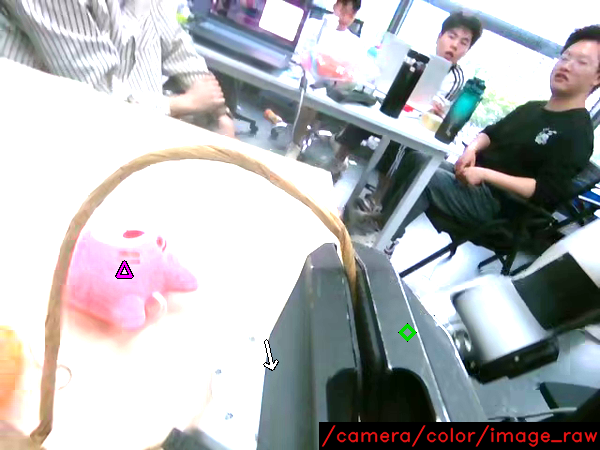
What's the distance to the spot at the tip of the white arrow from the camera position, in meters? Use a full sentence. In this image, the depth of the spot at the tip of the white arrow is roughly 0.063 metres.
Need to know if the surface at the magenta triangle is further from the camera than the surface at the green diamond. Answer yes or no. Yes
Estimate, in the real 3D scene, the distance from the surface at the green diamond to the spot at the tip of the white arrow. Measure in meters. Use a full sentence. The 3D distance between the surface at the green diamond and the spot at the tip of the white arrow comes to 0.024 metres.
